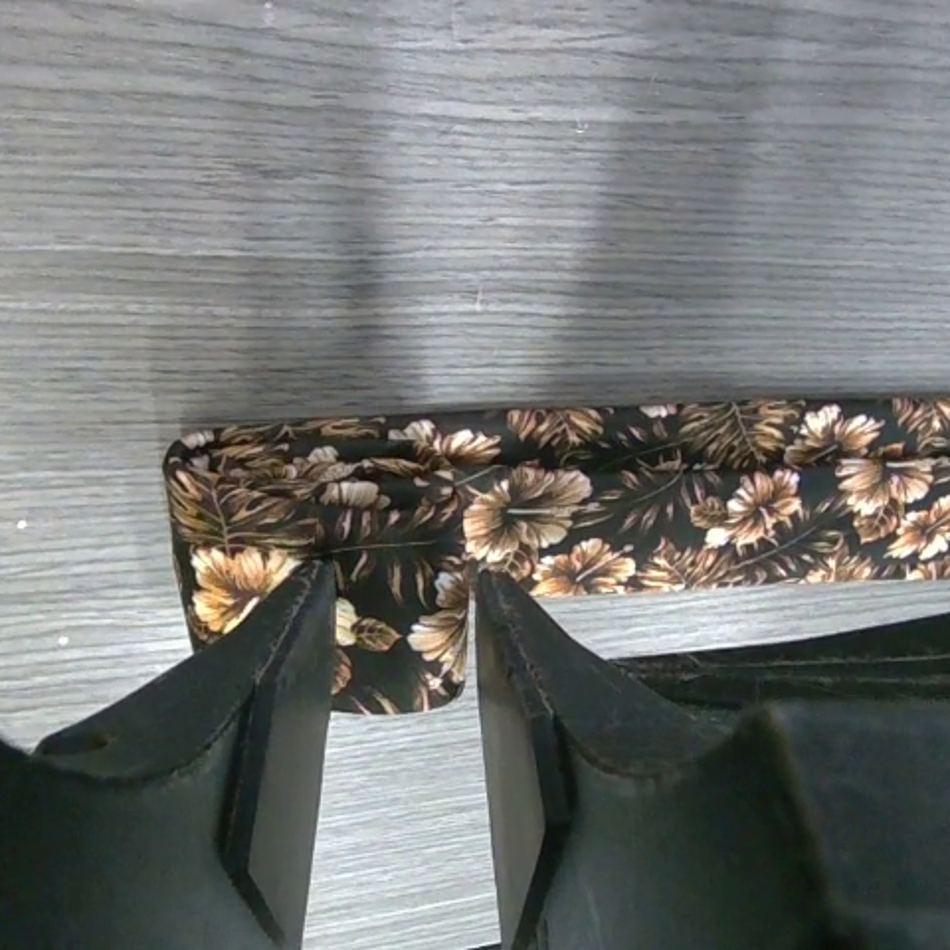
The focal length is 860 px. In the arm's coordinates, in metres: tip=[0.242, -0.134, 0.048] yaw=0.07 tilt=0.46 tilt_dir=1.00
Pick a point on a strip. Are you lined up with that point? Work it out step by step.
Strip: pixel (685, 495)
Going straight down, the gripper lands at: (397, 574)
Error right in the picture ≈ 0.074 m
Error up in the picture ≈ -0.009 m, after correcting for the viewing angle (in raw pixels, the point is above the landing spot)
Picture right, in the arm's axes = (cos(yaw), sin(yaw)) = (cos(0.07), sin(0.07)) = (0.998, 0.070)
Picture up, in the arm's axes = (-sin(yaw), cos(yaw)) = (-0.070, 0.998)
Move = error right × picture right + error up × picture up = 0.074 × (0.998, 0.070) + (-0.009) × (-0.070, 0.998) = (0.074, -0.004) m
Target = tip + move = (0.242, -0.134) + (0.074, -0.004) = (0.316, -0.138) m
Distance to move = √(0.074² + (-0.004)²) = 0.074 m
Lined up (within 0.02 m)? 0.074 ≥ 0.02, so no
